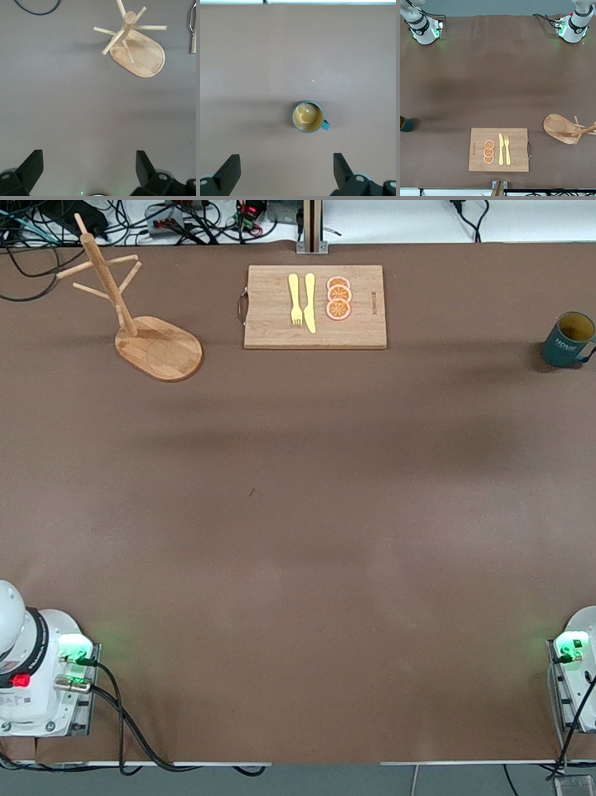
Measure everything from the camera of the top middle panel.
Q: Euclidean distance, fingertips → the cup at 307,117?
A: 326 mm
